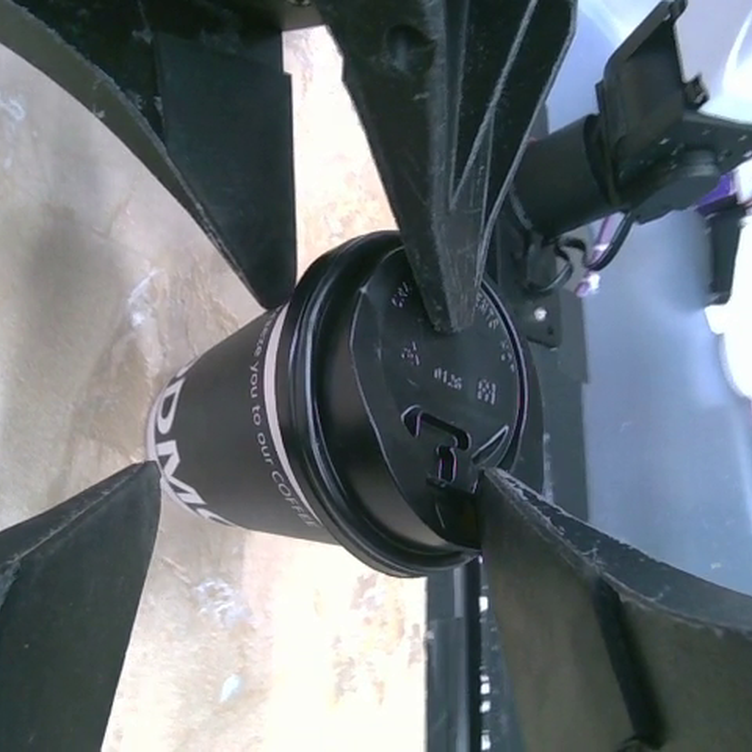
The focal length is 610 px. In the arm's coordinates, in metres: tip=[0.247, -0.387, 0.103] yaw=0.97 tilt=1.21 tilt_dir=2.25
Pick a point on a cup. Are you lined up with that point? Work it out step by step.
Cup: pixel (245, 439)
Spot straight below the gripper: (314, 481)
Offset right in the image ≈ -0.013 m
Offset up in the image ≈ 0.010 m
Image right, in the arm's axes = (cos(yaw), sin(yaw)) = (cos(0.97), sin(0.97)) = (0.565, 0.825)
Image up, in the arm's axes = (-sin(yaw), cos(yaw)) = (-0.825, 0.565)
Move = offset right × image right + offset up × image up = -0.013 × (0.565, 0.825) + 0.010 × (-0.825, 0.565) = (-0.016, -0.005) m
New position = tip + move = (0.247, -0.387) + (-0.016, -0.005) = (0.231, -0.392) m
Length of the move = √((-0.016)² + (-0.005)²) = 0.017 m
Lined up (within 0.02 m)? 0.017 < 0.02, so yes
